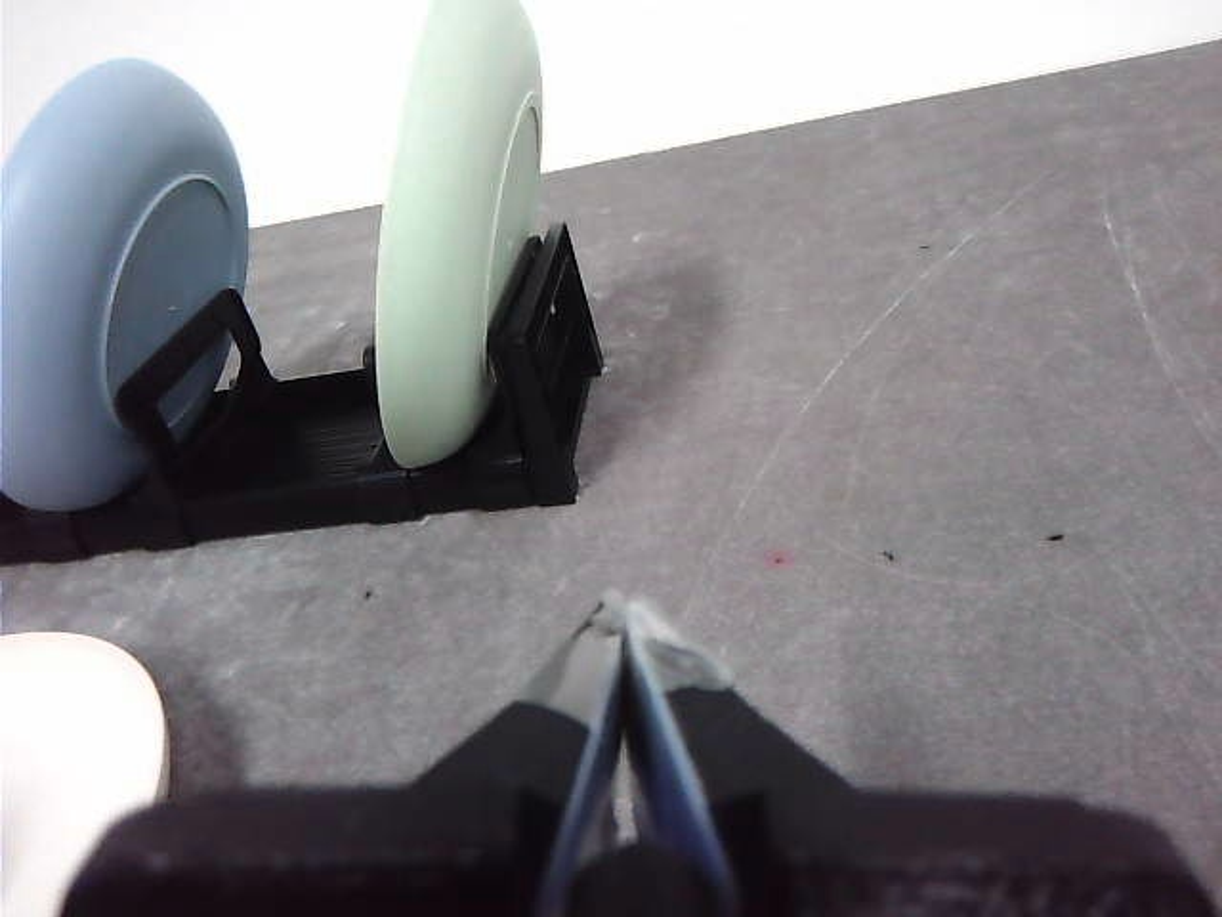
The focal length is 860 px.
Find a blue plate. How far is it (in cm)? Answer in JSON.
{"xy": [125, 195], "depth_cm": 32.2}
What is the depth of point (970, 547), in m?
0.290
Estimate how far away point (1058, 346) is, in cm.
37.3
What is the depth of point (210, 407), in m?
0.441
